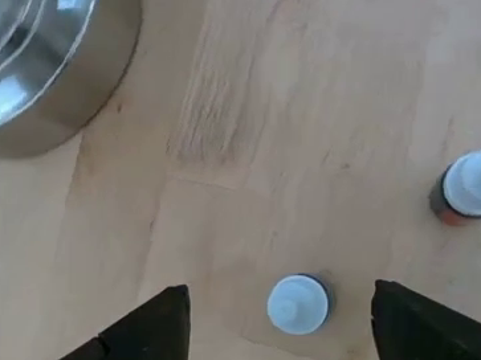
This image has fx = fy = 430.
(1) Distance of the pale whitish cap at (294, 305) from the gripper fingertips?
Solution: 17 millimeters
